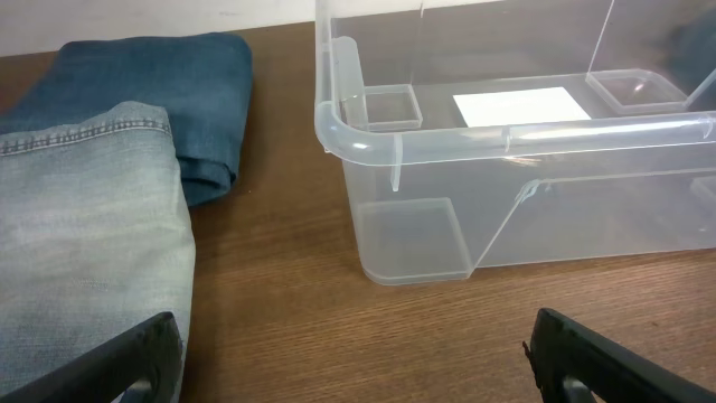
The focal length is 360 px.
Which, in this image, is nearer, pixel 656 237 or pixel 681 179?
pixel 681 179

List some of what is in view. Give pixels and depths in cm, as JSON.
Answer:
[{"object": "light jeans", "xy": [78, 246], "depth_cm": 22.8}]

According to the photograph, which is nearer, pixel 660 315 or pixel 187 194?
pixel 660 315

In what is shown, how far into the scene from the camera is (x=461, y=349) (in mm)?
218

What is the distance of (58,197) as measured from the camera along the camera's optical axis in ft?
0.788

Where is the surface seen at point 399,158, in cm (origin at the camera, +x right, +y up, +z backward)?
(1.6, 1.7, -14.2)

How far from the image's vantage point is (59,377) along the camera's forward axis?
62 mm

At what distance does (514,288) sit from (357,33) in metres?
0.266

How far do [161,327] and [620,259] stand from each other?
287 millimetres

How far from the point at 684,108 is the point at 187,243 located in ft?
1.594

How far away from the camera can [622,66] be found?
1.371 feet

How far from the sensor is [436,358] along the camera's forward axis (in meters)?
0.215

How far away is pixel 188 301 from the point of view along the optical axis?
8.69 inches

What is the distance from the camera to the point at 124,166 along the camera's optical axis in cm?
24.8

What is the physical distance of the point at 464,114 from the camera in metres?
0.372

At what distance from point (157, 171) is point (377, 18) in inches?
9.25

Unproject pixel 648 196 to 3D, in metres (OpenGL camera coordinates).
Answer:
(0.154, 0.003, -0.192)

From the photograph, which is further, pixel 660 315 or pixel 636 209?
pixel 660 315
